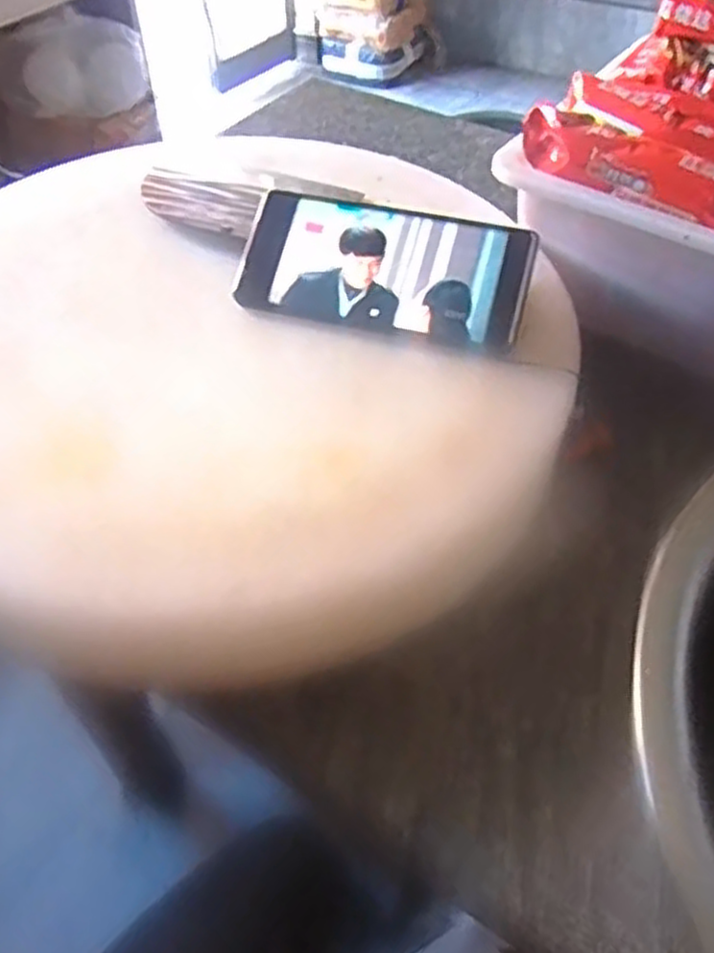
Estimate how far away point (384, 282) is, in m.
0.424
